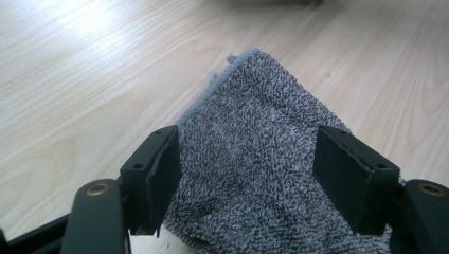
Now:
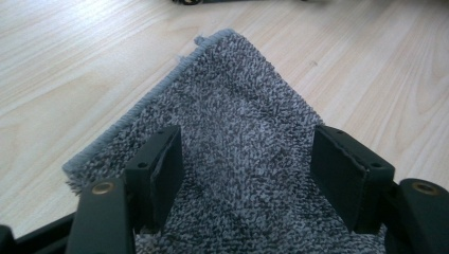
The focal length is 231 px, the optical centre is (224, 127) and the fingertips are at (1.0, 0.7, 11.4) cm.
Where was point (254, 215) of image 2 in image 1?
[296, 204]
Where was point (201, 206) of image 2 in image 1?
[244, 202]
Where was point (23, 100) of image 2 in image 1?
[77, 115]
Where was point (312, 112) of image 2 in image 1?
[334, 116]
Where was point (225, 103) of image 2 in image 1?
[257, 111]
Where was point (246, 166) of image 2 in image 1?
[283, 163]
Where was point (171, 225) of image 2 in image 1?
[221, 219]
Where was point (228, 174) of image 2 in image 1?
[267, 171]
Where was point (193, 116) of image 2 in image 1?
[230, 124]
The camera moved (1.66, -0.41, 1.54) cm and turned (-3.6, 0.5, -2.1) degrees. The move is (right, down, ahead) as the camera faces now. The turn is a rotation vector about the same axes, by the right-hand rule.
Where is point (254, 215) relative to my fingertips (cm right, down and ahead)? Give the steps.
In image 1: (296, 204)
Lens distortion: small
With the camera's turn undone = (296, 204) rotated by (3.6, -0.5, 2.1) degrees = (290, 190)
Parallax in x = 290 - 254 = 36 px
Pixels from centre = 290 - 224 = 66 px
Depth = (focal length * move right - pixels from centre * move ahead) / parallax = (231 * 1.66 - 66 * 1.54) / 36 = (383.46 - 101.64) / 36 = 281.82 / 36 = 7.8 cm
Right of the camera = (x - centre x) * depth / focal length = (254 - 224) * 7.8 / 231 = 1.0 cm
Down from the camera = (y - centre y) * depth / focal length = (215 - 127) * 7.8 / 231 = 3.0 cm
From the fingertips = (right, down, depth) - fingertips = (1.0, 3.0, 7.8) - (1.0, 0.7, 11.4) = (0.0, 2.3, -3.6) cm
Between the fingers? maybe
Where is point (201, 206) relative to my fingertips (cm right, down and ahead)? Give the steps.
In image 1: (244, 202)
Lens distortion: small
With the camera's turn undone = (244, 202) rotated by (3.6, -0.5, 2.1) degrees = (239, 187)
Parallax in x = 239 - 201 = 38 px
Pixels from centre = 239 - 224 = 15 px
Depth = (focal length * move right - pixels from centre * move ahead) / parallax = (231 * 1.66 - 15 * 1.54) / 38 = (383.46 - 23.1) / 38 = 360.36 / 38 = 9.5 cm
Right of the camera = (x - centre x) * depth / focal length = (201 - 224) * 9.5 / 231 = -0.9 cm
Down from the camera = (y - centre y) * depth / focal length = (206 - 127) * 9.5 / 231 = 3.2 cm
From the fingertips = (right, down, depth) - fingertips = (-0.9, 3.2, 9.5) - (1.0, 0.7, 11.4) = (-1.9, 2.5, -1.9) cm
Between the fingers? no
